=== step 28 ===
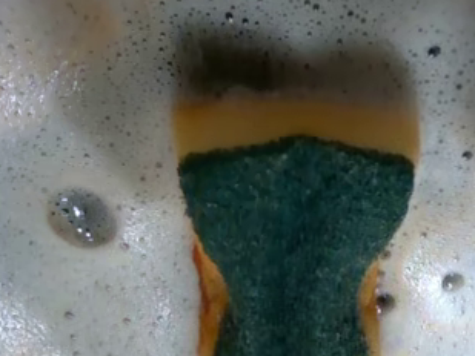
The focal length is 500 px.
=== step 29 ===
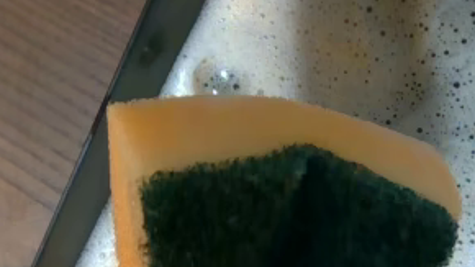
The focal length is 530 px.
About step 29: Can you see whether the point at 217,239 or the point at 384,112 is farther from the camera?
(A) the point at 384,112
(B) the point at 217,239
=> (A)
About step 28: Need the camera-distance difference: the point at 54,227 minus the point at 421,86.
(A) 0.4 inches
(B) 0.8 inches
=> (B)
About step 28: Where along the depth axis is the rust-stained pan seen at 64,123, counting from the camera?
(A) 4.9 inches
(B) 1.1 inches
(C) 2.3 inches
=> (A)
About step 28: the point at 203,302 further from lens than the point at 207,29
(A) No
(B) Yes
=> (B)
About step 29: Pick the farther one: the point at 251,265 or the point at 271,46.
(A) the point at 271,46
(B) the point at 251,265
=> (A)
